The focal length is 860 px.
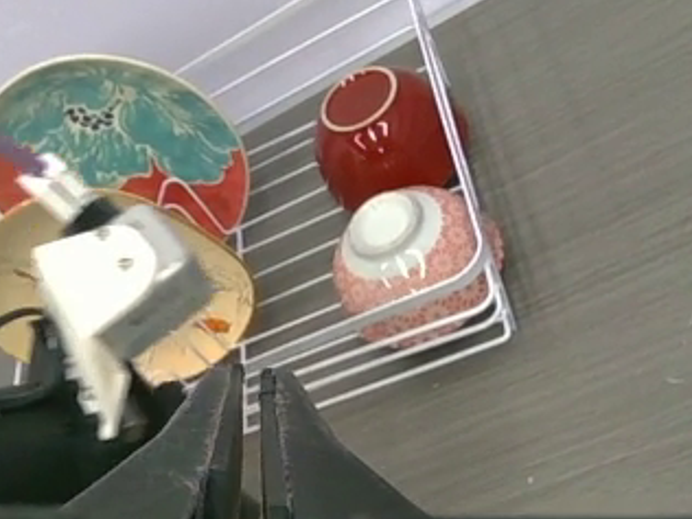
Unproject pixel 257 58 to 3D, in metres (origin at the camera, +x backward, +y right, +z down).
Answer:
(-0.774, -0.081, -0.180)

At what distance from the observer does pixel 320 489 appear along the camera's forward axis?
9.2 cm

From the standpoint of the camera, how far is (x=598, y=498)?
1.542 ft

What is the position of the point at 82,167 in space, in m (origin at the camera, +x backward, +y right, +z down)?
(-0.675, -0.212, -0.074)

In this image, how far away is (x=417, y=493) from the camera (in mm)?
523

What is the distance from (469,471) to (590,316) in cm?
11.8

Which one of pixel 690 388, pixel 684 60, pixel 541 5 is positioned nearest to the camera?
pixel 690 388

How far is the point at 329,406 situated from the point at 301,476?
50.0cm

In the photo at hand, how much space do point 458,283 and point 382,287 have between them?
8.7 cm

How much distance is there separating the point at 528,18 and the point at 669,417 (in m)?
0.352

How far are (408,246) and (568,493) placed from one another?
168 mm

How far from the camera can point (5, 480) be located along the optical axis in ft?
0.941

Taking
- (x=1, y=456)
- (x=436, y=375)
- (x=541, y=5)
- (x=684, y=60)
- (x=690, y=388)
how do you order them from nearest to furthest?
(x=1, y=456), (x=690, y=388), (x=436, y=375), (x=684, y=60), (x=541, y=5)

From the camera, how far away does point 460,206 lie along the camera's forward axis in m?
0.550

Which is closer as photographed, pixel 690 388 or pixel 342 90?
pixel 690 388

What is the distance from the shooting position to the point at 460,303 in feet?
1.744

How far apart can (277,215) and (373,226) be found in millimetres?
178

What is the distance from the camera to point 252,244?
0.703 metres

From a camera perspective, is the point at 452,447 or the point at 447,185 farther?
the point at 447,185

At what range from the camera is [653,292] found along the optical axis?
51.9cm

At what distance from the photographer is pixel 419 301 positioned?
0.526 meters

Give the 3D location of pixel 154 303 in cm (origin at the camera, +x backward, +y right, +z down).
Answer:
(-28.3, -6.4, 1.5)

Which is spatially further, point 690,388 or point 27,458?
point 690,388
